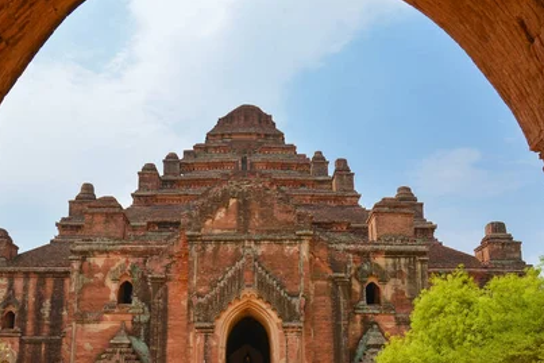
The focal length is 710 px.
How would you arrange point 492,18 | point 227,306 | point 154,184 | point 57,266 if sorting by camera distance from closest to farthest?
point 492,18
point 227,306
point 57,266
point 154,184

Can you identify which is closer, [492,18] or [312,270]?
[492,18]

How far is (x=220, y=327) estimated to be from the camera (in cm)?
2764

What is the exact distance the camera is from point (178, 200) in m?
40.4

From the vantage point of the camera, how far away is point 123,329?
29788mm

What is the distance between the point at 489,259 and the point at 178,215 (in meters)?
17.7

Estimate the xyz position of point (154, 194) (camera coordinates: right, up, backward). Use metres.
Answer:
(-6.80, -0.78, -40.54)

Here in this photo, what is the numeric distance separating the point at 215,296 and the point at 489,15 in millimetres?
21766

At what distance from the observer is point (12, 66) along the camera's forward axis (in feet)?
24.6

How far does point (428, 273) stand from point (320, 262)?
24.3ft

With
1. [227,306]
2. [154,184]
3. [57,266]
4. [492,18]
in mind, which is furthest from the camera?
[154,184]

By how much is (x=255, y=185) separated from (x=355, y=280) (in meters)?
6.12

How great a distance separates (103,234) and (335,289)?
11.1m

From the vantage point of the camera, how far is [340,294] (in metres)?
29.6

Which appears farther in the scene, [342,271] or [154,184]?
[154,184]

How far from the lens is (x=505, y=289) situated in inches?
896

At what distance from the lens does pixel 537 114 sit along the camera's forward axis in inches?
304

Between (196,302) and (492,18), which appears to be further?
(196,302)

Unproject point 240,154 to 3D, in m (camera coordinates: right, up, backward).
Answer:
(-2.02, 1.74, -45.80)

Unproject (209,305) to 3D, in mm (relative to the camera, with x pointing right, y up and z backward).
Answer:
(-2471, -4942, -27782)

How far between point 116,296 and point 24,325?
7.14 metres

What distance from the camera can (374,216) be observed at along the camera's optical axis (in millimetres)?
33316

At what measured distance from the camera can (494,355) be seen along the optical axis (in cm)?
1851
